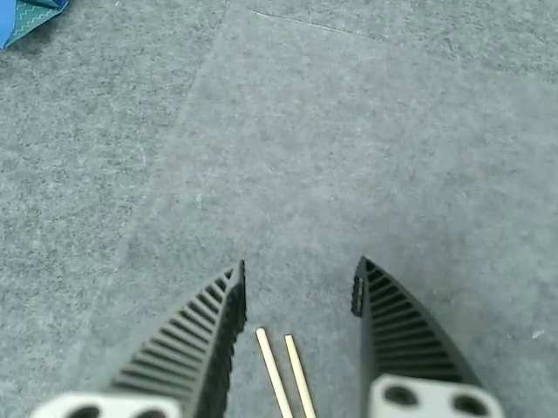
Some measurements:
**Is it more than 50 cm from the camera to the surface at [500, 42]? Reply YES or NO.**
NO.

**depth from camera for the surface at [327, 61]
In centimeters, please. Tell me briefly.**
34.3 cm or so.

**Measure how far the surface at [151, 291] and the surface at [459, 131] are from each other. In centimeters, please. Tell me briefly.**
~26.7 cm

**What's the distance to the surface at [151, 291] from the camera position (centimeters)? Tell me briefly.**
Roughly 27.3 cm.

